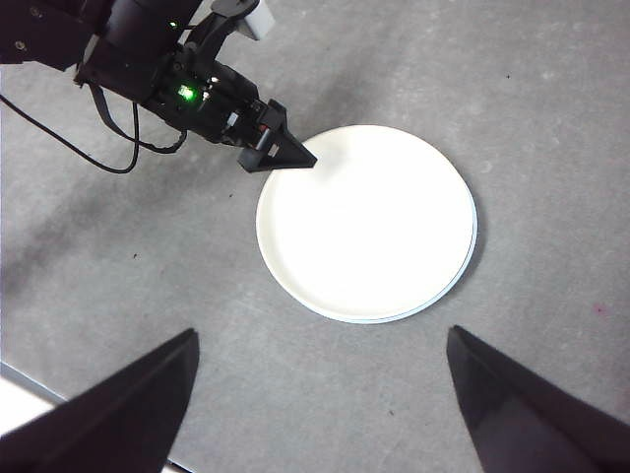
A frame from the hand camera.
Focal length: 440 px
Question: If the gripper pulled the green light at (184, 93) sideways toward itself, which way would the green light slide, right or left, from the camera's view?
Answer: right

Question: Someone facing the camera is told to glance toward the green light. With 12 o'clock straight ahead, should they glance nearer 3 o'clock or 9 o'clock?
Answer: 3 o'clock

